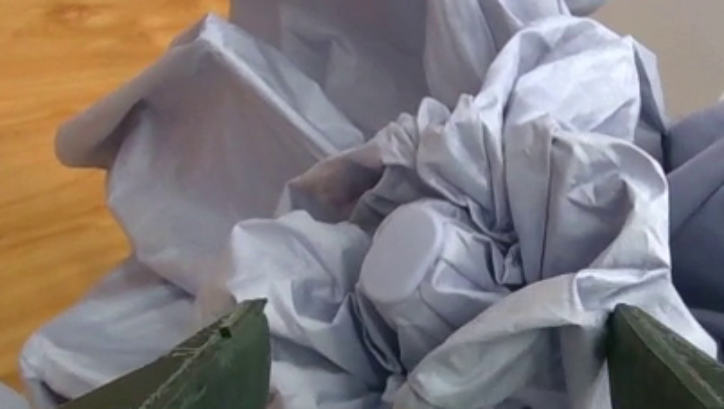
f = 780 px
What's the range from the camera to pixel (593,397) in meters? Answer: 0.141 metres
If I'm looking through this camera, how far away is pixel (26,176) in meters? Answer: 0.567 metres
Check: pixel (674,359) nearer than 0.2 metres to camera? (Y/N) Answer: Y
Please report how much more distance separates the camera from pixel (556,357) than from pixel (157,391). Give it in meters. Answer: 0.047 metres
